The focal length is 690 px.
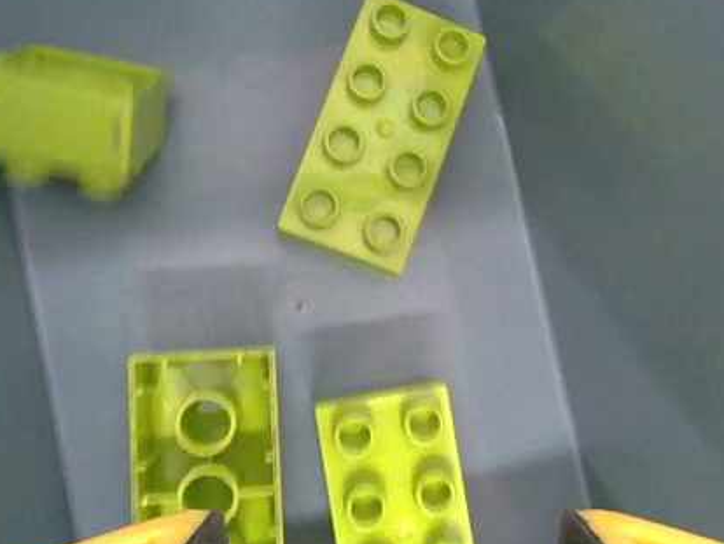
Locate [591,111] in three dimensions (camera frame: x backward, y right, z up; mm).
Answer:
(-140, 48, 33)

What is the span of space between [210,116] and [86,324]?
0.200 ft

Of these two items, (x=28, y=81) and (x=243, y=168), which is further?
(x=243, y=168)

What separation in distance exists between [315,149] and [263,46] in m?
0.040

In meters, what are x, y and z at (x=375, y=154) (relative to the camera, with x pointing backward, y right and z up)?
(-0.164, 0.003, 0.028)

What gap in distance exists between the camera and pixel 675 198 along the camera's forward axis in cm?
11.8

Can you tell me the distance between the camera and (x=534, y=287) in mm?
186

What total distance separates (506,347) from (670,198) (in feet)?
0.239

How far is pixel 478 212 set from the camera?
0.607 feet

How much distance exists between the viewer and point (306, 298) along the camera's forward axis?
17.8 cm

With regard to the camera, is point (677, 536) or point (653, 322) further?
point (653, 322)

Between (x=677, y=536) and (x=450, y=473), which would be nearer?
(x=677, y=536)

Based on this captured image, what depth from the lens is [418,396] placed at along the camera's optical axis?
0.160m

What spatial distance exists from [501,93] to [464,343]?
0.069 meters

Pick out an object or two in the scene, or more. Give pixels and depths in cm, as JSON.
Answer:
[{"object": "grey-blue bin", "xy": [712, 130], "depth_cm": 10.6}]

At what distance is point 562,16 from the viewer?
14.6 cm

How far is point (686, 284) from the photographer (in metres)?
0.121

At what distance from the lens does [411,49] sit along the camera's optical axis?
6.59 inches
